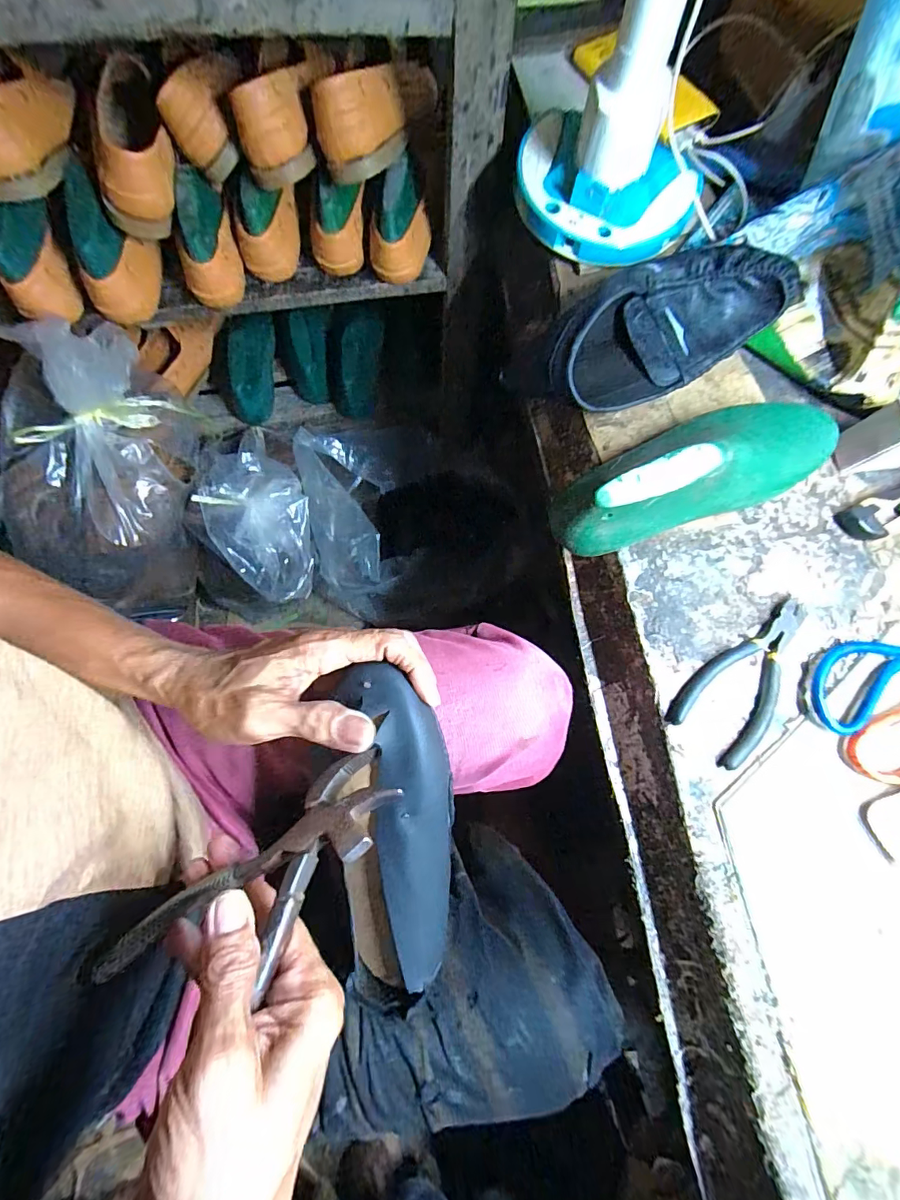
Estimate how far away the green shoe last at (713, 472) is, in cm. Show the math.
Edges: (551, 521), (838, 426)
Actual size across the line of sight: about 24.1 cm
Size in the image = sqrt((838 - 551)^2 + (521 - 426)^2) = 302 px
Focal length: about 470 px
Distance = focal length * actual size / size in the image = 470 * 24.1 / 302 = 37.5 cm
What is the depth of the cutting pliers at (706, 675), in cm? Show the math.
Edges: (784, 601), (680, 725)
Actual size across the line of sight: about 13.1 cm
Size in the image = sqrt((784 - 680)^2 + (725 - 601)^2) = 162 px
Distance = focal length * actual size / size in the image = 470 * 13.1 / 162 = 38.0 cm
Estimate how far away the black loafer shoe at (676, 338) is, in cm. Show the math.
Edges: (550, 369), (799, 275)
Actual size across the line of sight: about 24.1 cm
Size in the image = sqrt((799 - 550)^2 + (369 - 275)^2) = 266 px
Distance = focal length * actual size / size in the image = 470 * 24.1 / 266 = 42.6 cm
